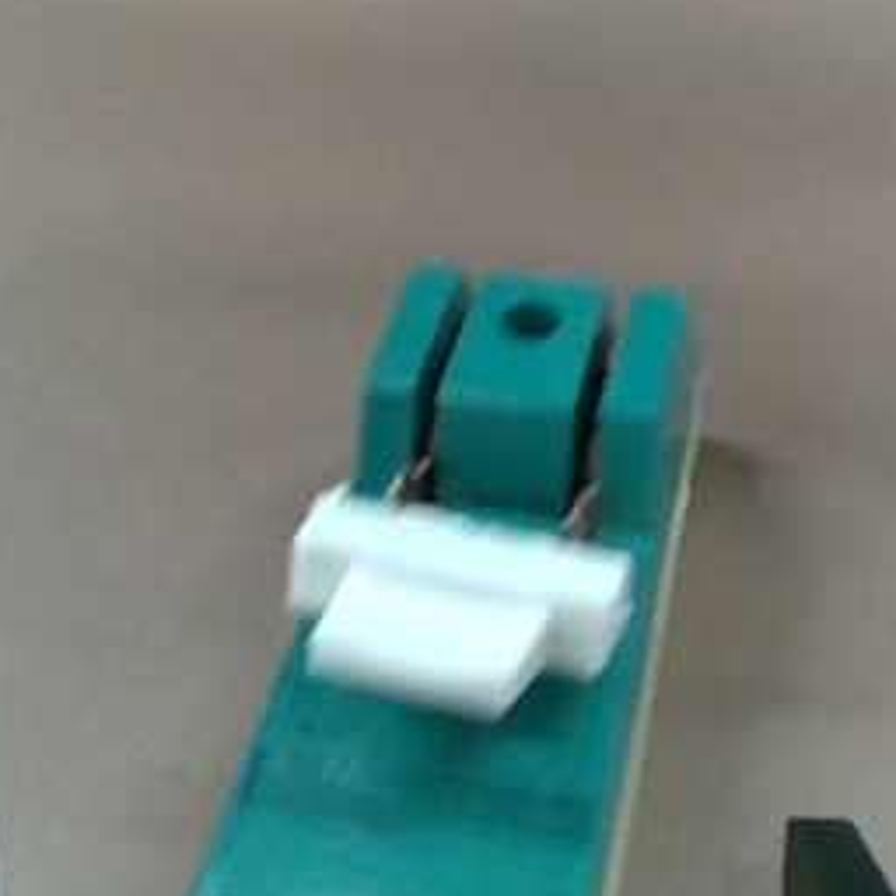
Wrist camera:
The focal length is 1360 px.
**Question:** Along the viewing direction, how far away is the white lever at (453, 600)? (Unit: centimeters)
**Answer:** 15.6

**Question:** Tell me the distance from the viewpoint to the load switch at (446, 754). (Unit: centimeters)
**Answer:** 15.8

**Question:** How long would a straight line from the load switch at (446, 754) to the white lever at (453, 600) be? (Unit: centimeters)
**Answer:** 1.8

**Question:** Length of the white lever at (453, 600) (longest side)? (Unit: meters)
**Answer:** 0.039

